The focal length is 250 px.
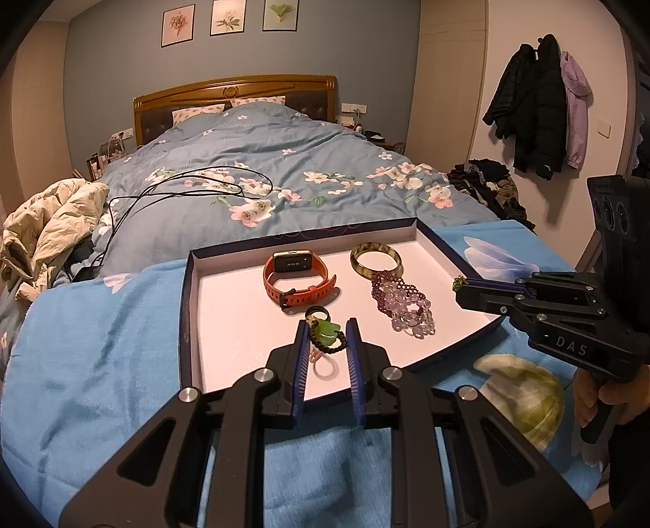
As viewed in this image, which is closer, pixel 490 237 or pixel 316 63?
pixel 490 237

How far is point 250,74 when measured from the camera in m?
1.606

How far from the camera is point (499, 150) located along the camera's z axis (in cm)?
135.4

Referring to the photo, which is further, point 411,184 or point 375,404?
point 411,184

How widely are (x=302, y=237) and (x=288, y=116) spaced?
5.588ft

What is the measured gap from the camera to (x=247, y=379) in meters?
0.075

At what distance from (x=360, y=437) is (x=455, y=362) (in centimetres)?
11.0

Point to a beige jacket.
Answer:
[49,219]

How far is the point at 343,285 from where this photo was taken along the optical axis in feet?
0.864

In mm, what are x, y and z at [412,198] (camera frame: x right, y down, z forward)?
(266, -200, 725)

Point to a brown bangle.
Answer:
[375, 258]

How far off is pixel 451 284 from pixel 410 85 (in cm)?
261.0

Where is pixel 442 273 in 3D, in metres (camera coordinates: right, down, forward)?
(0.145, 0.014, 0.290)

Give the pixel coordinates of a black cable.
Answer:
(183, 190)

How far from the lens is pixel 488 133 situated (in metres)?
1.394

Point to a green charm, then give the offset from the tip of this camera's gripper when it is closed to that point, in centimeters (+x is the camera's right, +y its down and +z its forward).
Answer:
(325,333), offset (0.0, 0.1, -0.8)

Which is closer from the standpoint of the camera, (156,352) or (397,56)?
(156,352)

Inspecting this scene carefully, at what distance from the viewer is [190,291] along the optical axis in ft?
0.710

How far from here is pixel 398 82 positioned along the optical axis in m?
1.942

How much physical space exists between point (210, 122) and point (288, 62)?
0.920 meters

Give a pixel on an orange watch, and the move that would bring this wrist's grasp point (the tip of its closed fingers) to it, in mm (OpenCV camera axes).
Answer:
[298,275], offset (-30, -20, 139)

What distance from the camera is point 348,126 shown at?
2.090 m

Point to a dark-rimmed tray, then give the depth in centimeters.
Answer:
[186, 284], 21.1 centimeters
